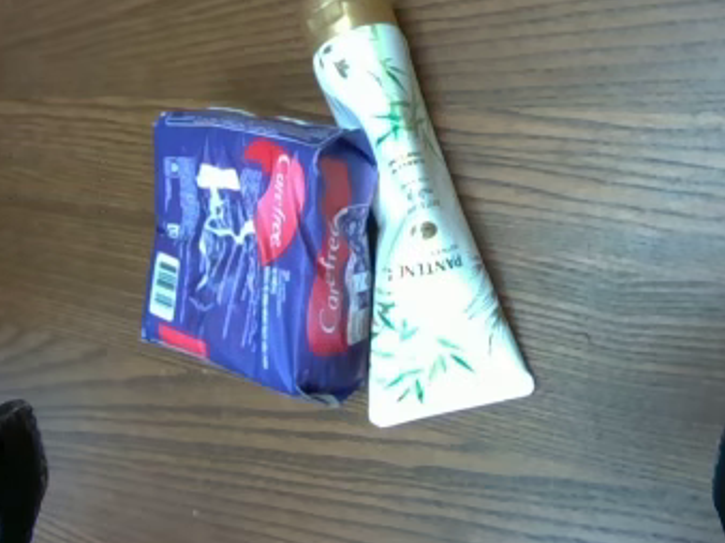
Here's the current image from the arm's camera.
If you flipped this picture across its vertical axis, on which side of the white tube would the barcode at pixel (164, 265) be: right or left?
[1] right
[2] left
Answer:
1
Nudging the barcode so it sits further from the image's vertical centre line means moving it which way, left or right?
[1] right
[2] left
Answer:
2
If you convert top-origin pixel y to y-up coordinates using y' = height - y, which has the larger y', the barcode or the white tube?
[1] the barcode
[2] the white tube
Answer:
1
